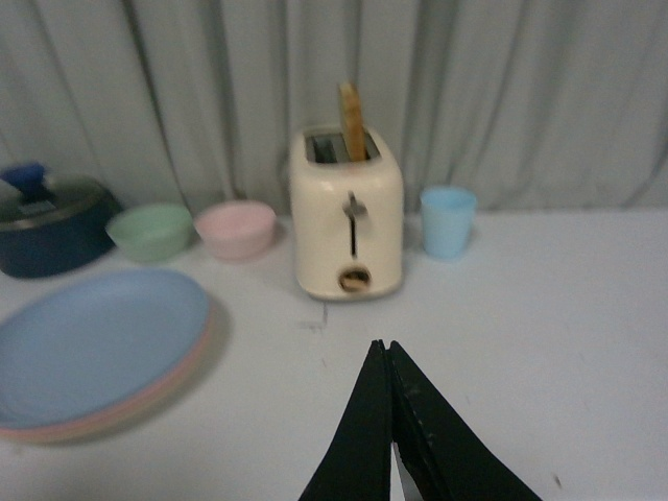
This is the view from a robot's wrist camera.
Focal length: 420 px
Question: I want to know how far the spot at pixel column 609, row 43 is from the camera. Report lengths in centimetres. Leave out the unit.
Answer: 53.9

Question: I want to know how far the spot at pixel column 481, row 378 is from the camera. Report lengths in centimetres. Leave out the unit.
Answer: 41.0

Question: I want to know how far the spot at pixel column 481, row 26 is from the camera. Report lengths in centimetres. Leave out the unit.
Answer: 52.4

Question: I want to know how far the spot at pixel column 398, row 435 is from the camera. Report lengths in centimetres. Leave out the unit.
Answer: 7.8

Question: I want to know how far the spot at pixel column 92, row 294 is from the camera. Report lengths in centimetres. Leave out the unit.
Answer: 51.0

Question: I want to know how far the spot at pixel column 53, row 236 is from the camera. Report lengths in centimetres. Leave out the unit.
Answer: 55.6

